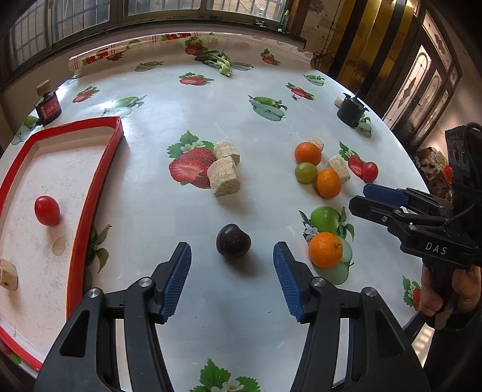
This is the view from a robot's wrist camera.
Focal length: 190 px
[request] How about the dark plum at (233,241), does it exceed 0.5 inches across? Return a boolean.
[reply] True
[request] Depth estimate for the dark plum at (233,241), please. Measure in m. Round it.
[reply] 0.14 meters, roughly.
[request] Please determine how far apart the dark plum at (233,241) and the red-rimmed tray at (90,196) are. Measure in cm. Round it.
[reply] Around 13 centimeters.
